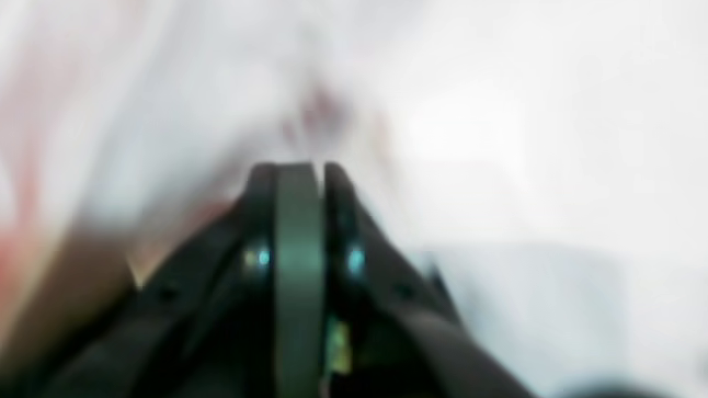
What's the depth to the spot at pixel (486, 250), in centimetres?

~13.3 cm.

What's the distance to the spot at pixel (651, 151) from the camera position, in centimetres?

~12.1 cm.

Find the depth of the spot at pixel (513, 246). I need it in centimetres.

~13.1 cm.

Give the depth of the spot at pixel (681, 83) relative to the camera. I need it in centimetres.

~11.8 cm.

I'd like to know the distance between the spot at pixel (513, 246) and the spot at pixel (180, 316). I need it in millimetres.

~77 mm.

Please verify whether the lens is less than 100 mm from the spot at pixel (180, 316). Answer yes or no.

Yes.

